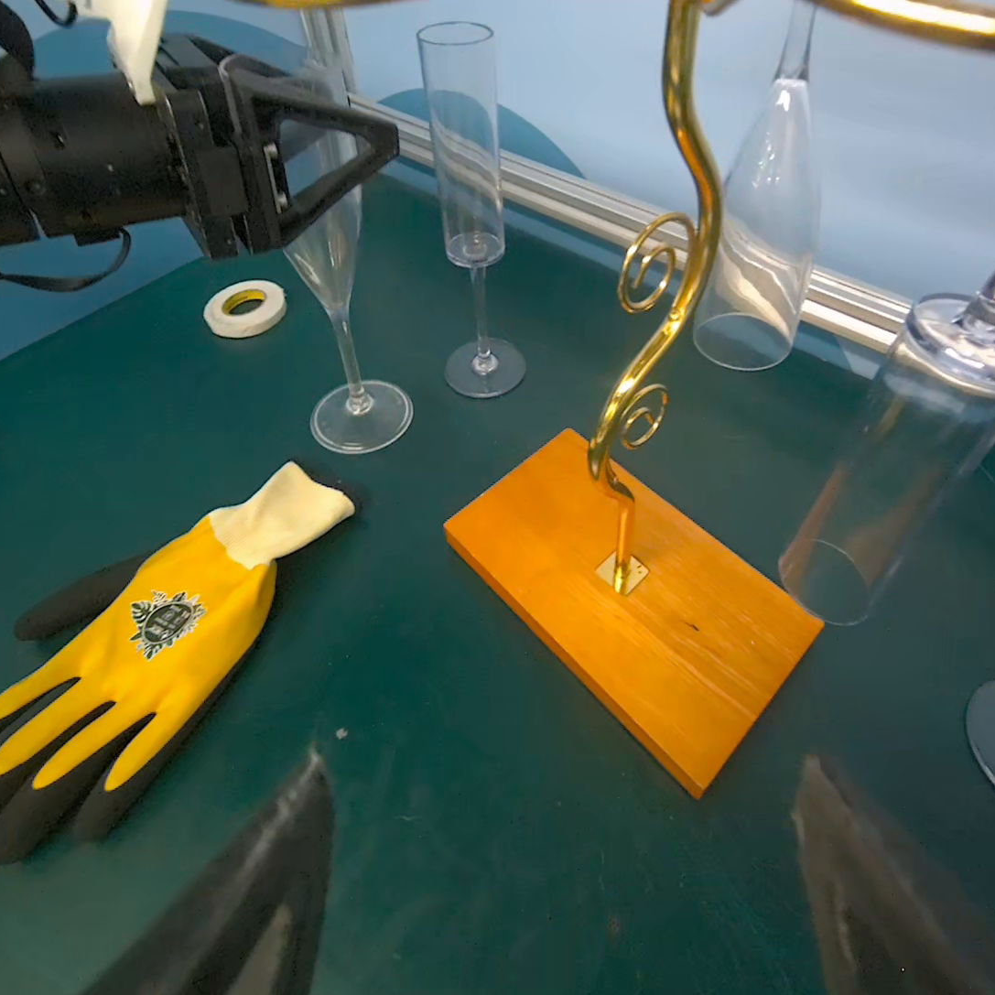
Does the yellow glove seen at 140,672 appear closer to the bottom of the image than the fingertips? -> No
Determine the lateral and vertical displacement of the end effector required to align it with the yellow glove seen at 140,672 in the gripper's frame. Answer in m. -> Left 0.230 m / down 0.170 m
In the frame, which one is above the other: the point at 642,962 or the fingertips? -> The fingertips
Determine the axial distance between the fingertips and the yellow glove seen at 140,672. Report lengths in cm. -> 19.0 cm
